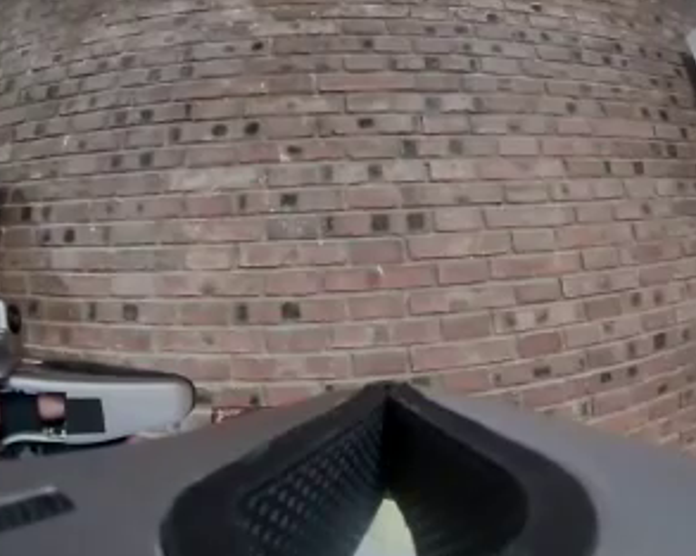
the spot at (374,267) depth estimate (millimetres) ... 761
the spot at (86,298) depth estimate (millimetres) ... 766
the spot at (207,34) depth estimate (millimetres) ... 802
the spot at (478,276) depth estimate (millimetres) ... 756
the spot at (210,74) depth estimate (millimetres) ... 794
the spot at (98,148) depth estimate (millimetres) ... 788
